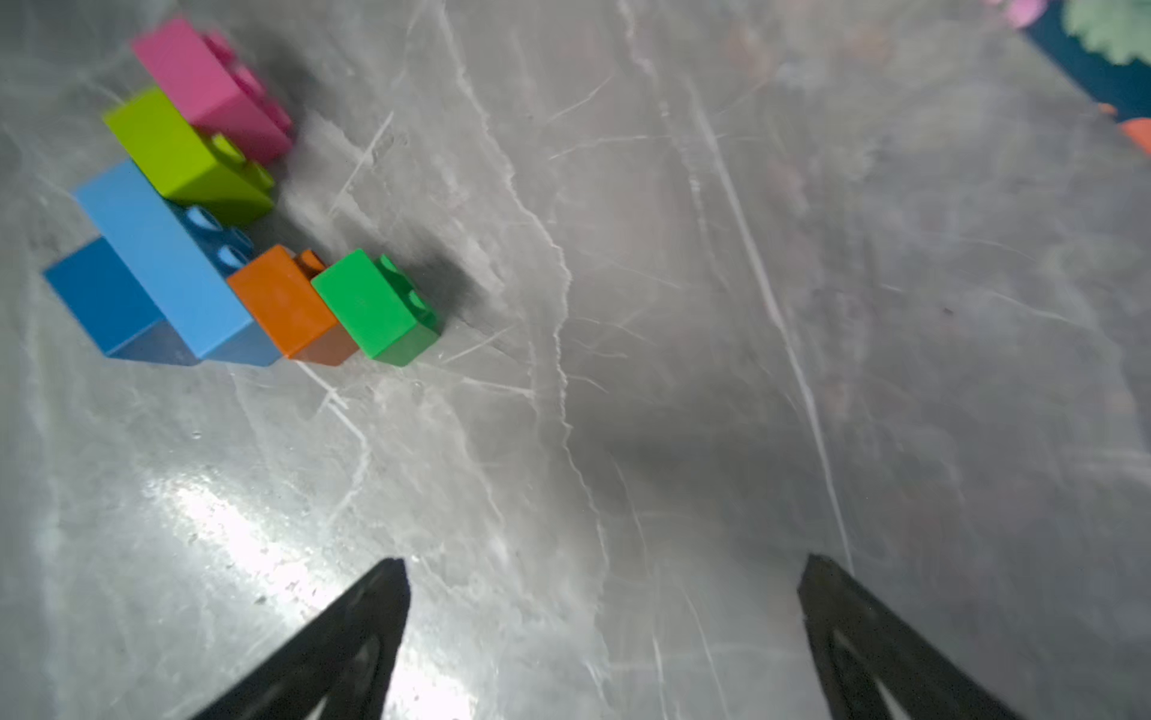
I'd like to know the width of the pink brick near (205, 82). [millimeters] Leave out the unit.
27
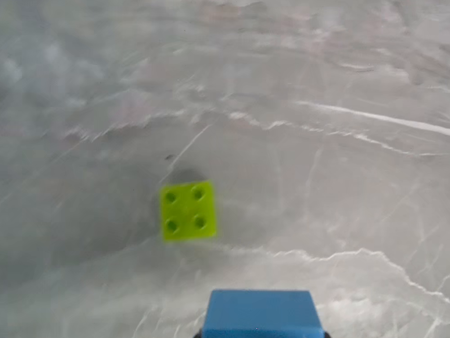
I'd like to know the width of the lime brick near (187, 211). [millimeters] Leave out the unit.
32
